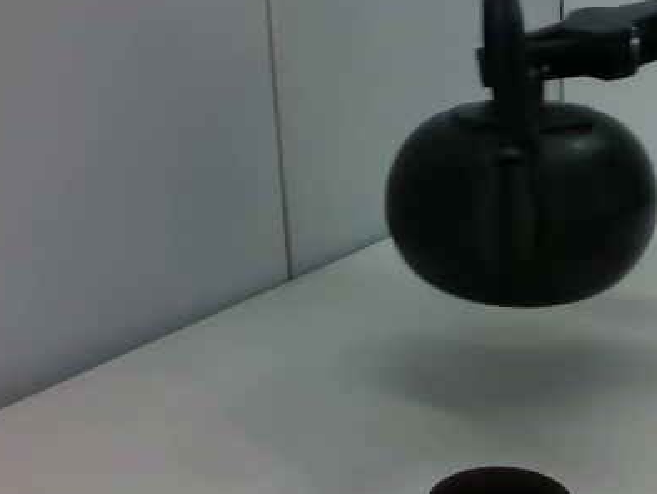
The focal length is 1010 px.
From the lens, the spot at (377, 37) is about 73 centimetres away.
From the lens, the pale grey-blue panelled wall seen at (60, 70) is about 54 centimetres away.
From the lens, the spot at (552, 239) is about 42 centimetres away.
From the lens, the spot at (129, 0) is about 57 centimetres away.
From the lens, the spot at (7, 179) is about 53 centimetres away.
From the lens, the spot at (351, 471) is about 44 centimetres away.
